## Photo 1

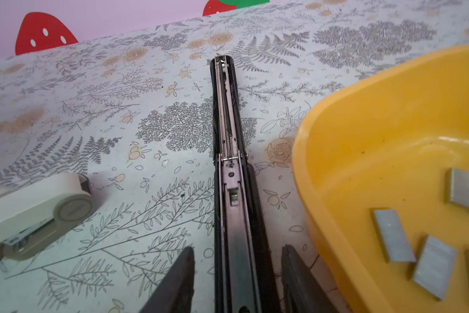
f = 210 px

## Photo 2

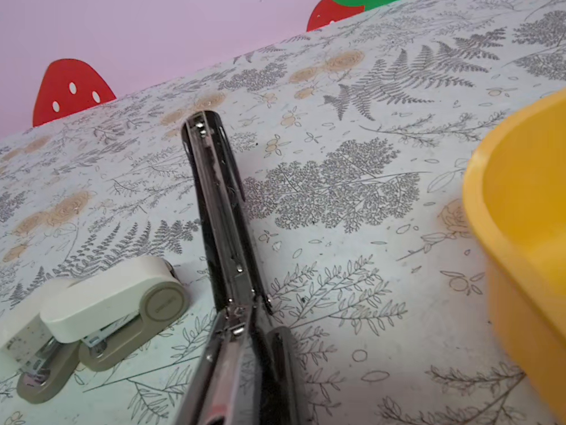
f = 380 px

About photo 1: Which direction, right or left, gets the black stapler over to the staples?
Right.
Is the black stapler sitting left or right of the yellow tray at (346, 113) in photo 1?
Left.
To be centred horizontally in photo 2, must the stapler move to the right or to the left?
Right.
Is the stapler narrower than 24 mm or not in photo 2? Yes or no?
No.
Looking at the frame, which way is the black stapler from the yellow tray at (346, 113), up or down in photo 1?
Down.
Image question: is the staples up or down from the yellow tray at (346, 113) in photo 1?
Down.
